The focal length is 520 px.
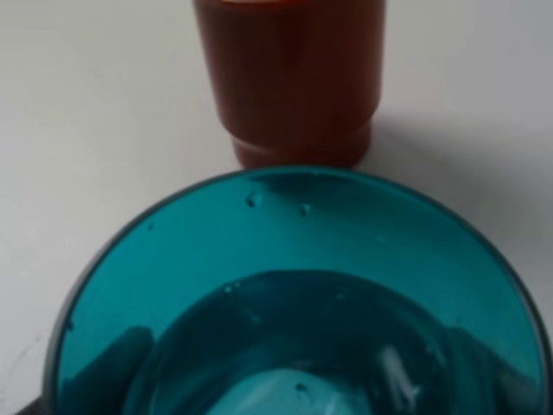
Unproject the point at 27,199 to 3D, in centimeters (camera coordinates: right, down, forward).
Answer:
(-12.2, -0.4, 25.8)

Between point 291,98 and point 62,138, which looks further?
point 62,138

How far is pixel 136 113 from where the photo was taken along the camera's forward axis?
0.975 ft

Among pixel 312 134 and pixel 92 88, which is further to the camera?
pixel 92 88

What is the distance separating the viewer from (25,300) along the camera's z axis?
0.214 metres

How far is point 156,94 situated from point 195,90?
0.077ft

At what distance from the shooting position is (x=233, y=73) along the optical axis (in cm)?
20.0

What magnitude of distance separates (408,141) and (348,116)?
4.4 cm

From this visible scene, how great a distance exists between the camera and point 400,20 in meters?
0.326

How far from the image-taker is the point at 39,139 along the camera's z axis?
29.3 cm

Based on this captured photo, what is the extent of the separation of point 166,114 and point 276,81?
0.373 ft

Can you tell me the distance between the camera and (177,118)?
0.944 feet

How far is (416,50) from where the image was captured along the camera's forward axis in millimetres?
301

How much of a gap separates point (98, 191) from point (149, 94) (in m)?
0.081

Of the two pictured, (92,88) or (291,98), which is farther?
(92,88)

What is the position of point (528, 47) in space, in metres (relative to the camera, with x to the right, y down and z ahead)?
(0.135, -0.087, 0.286)

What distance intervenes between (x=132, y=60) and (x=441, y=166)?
0.211 m

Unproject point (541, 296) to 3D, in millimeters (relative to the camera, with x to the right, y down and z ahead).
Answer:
(90, 30, 182)

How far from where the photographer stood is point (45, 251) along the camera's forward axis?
0.231 meters

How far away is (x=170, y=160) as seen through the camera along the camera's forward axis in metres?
0.263

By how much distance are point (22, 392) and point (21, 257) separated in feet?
0.219
